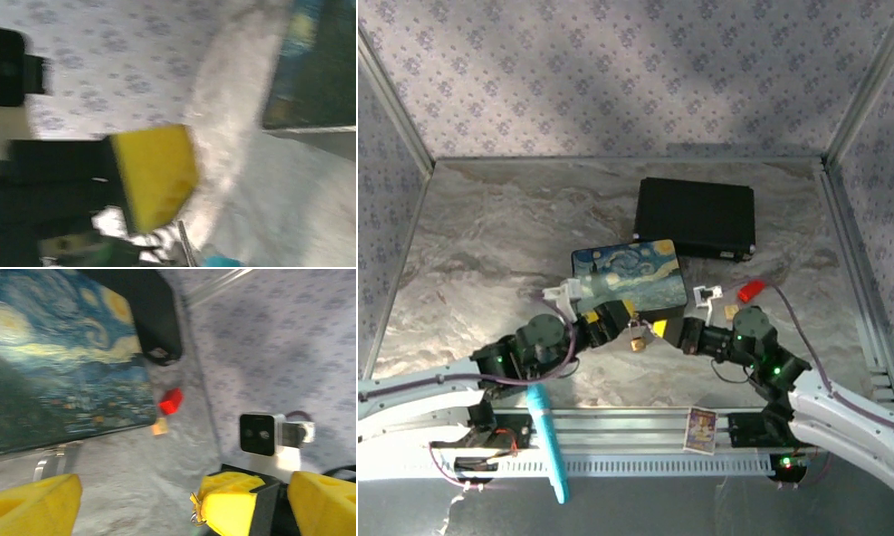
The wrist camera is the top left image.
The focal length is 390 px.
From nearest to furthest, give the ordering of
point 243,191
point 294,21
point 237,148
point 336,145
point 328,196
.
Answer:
1. point 336,145
2. point 294,21
3. point 328,196
4. point 243,191
5. point 237,148

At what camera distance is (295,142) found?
1.191 ft

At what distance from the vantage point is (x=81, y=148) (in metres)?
0.228

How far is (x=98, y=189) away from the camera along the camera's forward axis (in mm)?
226

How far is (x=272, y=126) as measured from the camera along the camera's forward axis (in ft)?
0.795

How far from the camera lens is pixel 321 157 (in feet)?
1.048

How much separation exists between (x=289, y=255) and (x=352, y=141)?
0.156m

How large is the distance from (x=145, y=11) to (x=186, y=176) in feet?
1.974

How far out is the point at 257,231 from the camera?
0.377 meters

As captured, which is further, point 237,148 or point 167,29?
point 167,29

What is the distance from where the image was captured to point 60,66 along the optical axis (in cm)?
70.5

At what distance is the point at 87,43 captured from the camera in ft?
2.336

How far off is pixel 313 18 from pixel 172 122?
540 millimetres

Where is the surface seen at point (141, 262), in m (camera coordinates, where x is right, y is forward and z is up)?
(-0.042, 0.446, -0.149)

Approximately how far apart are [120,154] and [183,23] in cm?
57.9

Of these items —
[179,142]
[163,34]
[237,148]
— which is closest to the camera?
[179,142]

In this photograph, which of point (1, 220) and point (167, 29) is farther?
point (167, 29)

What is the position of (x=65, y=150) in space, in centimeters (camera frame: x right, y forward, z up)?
(-6.2, 22.1, -1.0)

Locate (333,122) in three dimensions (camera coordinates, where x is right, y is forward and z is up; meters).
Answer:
(0.077, 0.187, 0.005)

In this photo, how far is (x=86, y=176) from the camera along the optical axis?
0.734 feet

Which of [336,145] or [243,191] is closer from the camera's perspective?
[336,145]

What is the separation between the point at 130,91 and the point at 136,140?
1.786 feet

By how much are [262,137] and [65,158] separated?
10.24 inches
